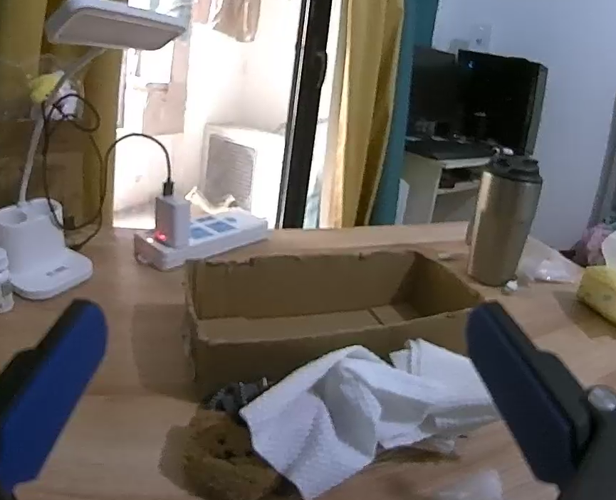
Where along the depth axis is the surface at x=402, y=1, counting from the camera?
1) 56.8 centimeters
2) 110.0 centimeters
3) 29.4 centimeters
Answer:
2) 110.0 centimeters
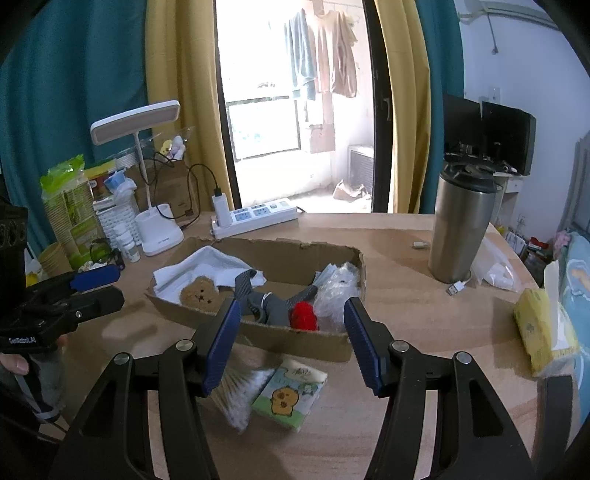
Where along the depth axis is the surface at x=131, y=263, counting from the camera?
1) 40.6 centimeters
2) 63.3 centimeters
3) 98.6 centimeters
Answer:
1) 40.6 centimeters
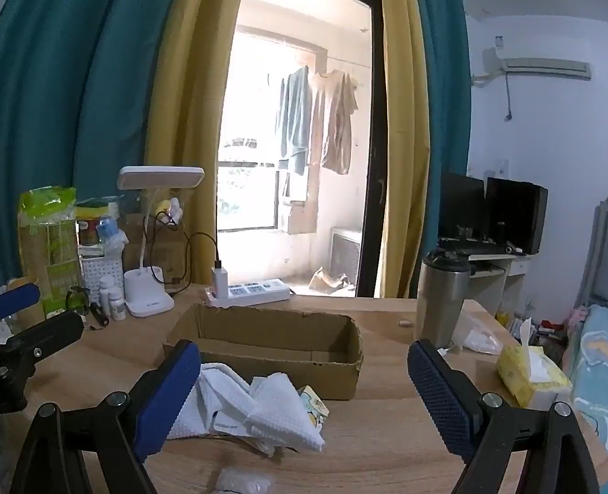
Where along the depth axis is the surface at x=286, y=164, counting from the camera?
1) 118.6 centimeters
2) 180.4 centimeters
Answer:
2) 180.4 centimeters
